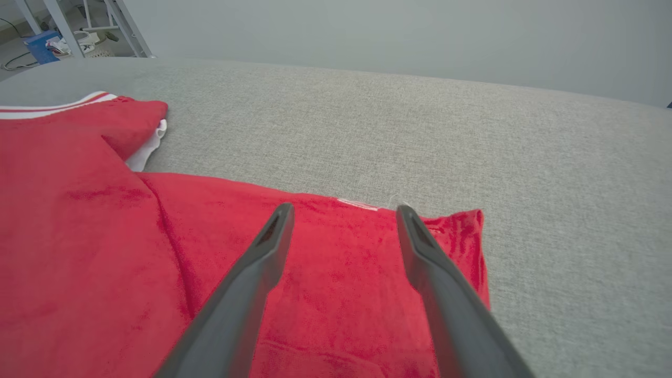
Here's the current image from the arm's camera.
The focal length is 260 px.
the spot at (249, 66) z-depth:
35.3 cm
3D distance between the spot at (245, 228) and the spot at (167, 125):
16.2 cm
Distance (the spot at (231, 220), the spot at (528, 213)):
18.7 cm
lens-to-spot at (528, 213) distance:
16.2 cm
